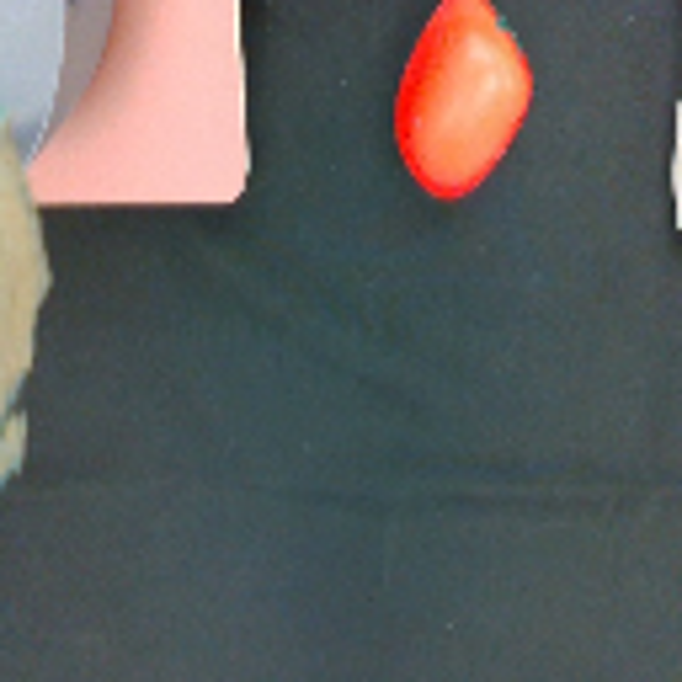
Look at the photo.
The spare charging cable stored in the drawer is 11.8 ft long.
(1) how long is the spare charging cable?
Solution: 11.8 ft
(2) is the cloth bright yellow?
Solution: No, it's dark.
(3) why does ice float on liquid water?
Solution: Ice is less dense than liquid water because water expands as it freezes.
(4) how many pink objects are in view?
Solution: There is one pink object.
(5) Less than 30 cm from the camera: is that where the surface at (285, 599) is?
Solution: no
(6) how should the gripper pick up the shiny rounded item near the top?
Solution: Grip it gently around its sides with light force so it doesn't get squashed or roll away.
